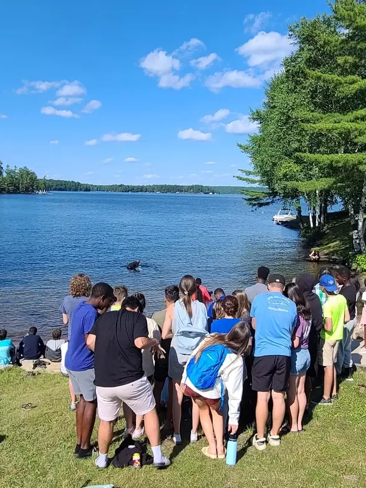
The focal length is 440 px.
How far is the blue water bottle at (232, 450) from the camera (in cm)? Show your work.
Edges: (232, 435), (231, 466)
True size ≈ 33.6 cm
Size in pixels = √((232 - 231)² + (466 - 435)²) = 31 px
Depth = focal length · true size / size in pixels = 440 · 33.6 / 31 = 476.9 cm
